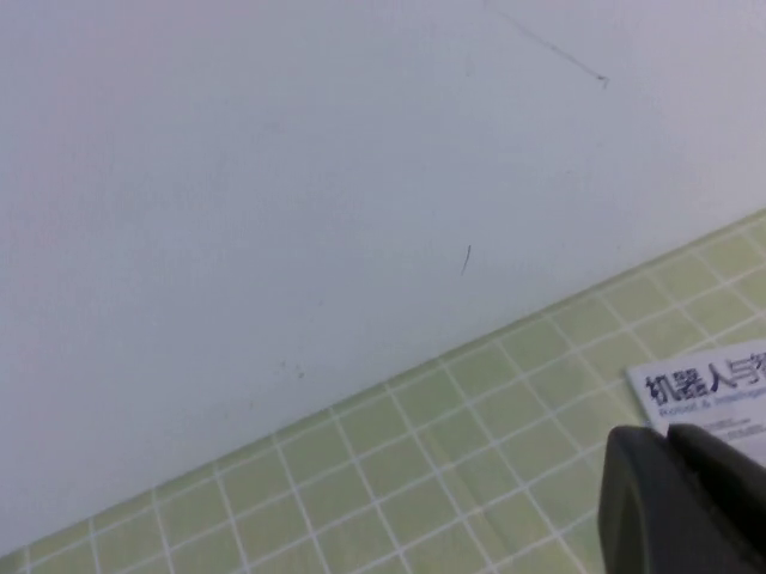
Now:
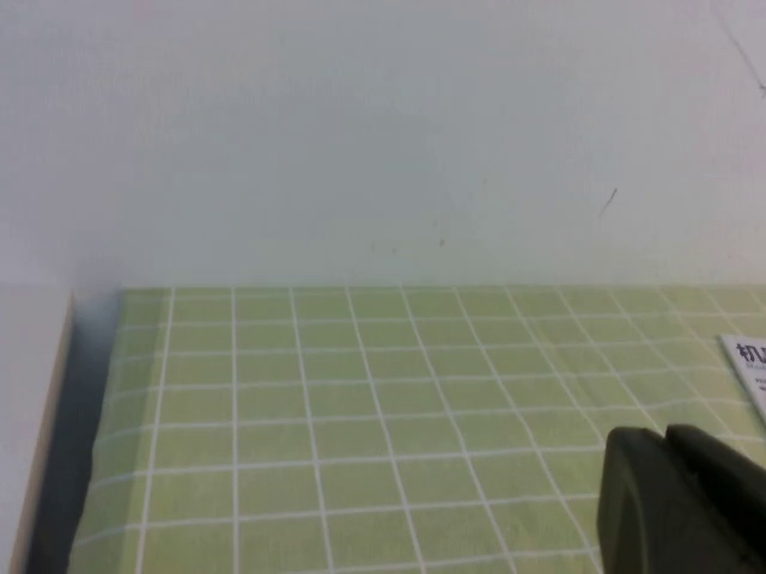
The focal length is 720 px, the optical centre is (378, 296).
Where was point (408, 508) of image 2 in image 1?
out of view
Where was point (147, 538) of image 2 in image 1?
out of view
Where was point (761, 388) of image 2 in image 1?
hidden
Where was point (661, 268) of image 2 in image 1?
[545, 289]
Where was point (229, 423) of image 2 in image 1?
out of view
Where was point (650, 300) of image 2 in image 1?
[543, 341]
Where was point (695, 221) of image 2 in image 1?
[564, 237]
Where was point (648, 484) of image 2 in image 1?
on the gripper
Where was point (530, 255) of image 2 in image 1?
[400, 344]
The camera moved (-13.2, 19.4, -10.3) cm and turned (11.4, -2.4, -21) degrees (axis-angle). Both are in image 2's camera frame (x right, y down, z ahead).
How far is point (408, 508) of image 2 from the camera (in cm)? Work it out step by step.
Match in image 1: out of view, so can't triangulate
Depth by eye ≈ 42.2 cm
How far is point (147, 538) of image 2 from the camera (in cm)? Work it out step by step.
Match in image 1: out of view, so can't triangulate
Depth by eye ≈ 38.9 cm
